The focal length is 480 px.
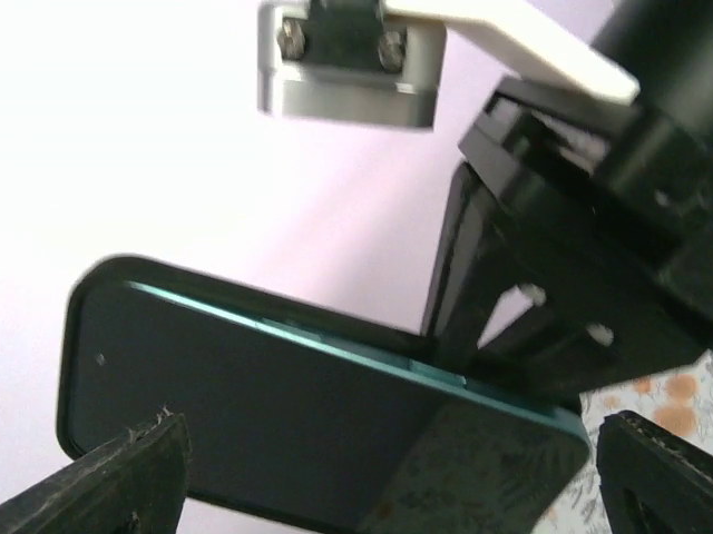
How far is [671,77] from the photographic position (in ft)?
0.304

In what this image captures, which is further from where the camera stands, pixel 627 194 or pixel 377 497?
pixel 377 497

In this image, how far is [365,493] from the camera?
0.150 m

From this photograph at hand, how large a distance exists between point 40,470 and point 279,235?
10.55 inches

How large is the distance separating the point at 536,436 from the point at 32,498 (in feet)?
0.377

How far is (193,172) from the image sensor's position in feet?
1.367

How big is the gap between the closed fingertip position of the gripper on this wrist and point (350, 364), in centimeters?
3.7

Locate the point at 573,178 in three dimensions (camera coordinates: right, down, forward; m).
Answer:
(0.046, -0.019, 0.100)

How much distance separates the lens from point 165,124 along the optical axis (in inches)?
16.09

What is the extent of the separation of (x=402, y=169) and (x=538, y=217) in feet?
1.334

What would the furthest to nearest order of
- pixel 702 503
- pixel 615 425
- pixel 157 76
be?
pixel 157 76 → pixel 615 425 → pixel 702 503

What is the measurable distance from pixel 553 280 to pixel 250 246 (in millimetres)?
361

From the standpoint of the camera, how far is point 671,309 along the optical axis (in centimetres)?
10.5

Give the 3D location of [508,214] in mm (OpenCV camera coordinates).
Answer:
(32, -11, 100)

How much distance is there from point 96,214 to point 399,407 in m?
0.347

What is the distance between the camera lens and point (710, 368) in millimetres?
467

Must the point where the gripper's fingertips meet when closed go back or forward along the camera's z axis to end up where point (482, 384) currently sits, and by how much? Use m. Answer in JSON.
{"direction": "forward", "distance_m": 0.040}

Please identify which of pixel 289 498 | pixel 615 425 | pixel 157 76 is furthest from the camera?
pixel 157 76

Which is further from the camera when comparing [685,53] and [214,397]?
[214,397]

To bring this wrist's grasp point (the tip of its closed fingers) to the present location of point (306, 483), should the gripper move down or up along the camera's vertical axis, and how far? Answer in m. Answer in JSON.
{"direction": "down", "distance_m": 0.032}

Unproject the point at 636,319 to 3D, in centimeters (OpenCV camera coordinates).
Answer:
(6.5, 1.2, 10.8)

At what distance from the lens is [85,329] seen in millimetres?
131

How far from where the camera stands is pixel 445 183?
51.4 centimetres

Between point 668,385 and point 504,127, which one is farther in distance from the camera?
point 668,385

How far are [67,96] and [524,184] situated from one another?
15.85 inches

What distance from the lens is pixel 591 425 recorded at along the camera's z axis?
0.514 metres

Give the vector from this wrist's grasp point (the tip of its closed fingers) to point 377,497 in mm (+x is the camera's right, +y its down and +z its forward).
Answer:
(0, 39, 56)
